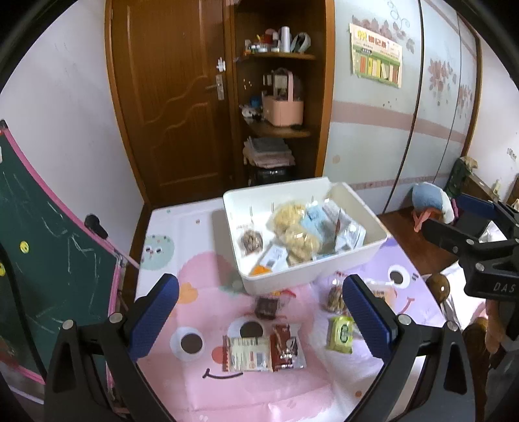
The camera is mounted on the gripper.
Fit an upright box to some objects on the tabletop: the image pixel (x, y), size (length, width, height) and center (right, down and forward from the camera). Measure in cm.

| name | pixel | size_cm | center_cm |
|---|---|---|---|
| red snack packet | [284, 345] | [8.0, 4.3, 2.3] | [4.1, 22.6, 27.3] |

